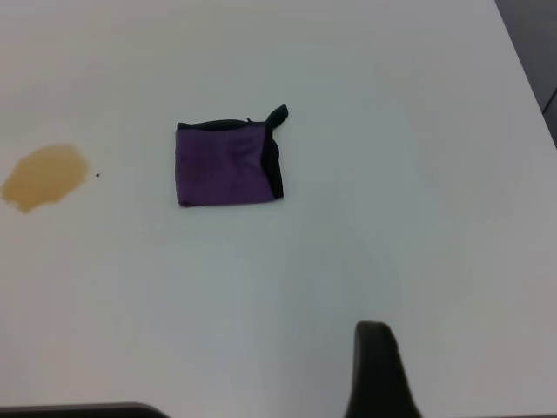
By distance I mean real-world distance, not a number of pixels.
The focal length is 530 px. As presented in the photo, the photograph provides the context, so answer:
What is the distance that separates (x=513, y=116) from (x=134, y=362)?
487 mm

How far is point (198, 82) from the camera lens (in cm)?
65.5

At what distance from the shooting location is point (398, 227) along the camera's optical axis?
1.757ft

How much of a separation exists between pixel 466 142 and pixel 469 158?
0.02m

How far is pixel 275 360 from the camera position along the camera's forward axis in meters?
0.47

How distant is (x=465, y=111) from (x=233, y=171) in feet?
0.92

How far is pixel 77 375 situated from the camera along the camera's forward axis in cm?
46.4

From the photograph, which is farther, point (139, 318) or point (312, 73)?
point (312, 73)

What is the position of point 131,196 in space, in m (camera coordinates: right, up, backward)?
(-0.151, 0.018, -0.565)

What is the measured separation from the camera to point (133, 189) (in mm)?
570

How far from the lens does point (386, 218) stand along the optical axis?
0.54 metres

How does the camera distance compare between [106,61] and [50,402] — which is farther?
[106,61]

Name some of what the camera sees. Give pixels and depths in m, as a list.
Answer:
- stain [43, 176]: 0.582 m
- purple rag [228, 163]: 0.576 m

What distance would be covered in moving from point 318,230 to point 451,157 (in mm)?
174

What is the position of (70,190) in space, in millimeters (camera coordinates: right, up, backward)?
(-218, 25, -572)

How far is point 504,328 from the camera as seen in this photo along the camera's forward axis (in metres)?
0.48

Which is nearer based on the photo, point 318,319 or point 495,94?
point 318,319

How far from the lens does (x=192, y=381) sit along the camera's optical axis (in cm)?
45.8
